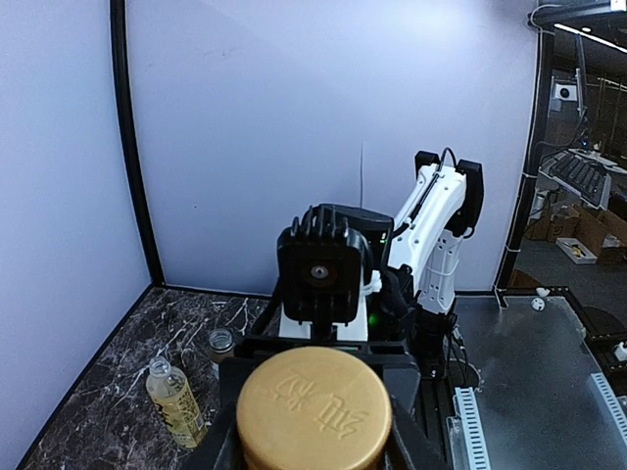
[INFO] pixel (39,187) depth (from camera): 517 millimetres
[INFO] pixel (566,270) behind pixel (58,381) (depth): 1704 millimetres
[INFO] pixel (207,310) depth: 830 millimetres
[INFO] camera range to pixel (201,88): 727 millimetres
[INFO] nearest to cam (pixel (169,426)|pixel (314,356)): Pixel (314,356)
